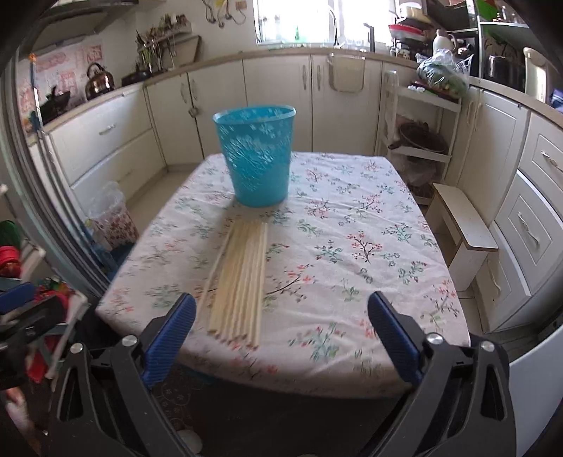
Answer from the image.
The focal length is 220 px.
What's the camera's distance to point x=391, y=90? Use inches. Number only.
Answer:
27.5
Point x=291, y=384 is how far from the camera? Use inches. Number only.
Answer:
7.0
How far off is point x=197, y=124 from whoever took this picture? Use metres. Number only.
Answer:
1.203
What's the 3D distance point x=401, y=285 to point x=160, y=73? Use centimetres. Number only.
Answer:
200.9
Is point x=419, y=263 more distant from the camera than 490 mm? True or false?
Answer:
false
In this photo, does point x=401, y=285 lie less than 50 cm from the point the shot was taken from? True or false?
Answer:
true
